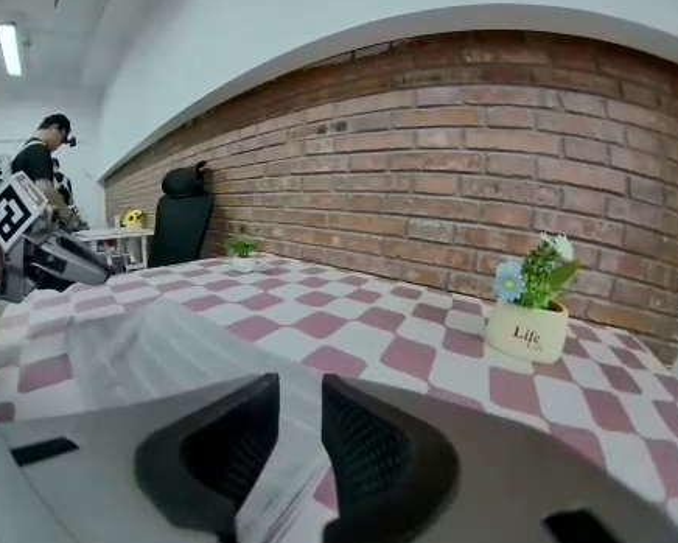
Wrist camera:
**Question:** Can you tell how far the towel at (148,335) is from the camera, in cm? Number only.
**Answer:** 26.3

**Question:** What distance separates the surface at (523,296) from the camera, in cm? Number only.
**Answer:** 29.0

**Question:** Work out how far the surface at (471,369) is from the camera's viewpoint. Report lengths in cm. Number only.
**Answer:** 28.3

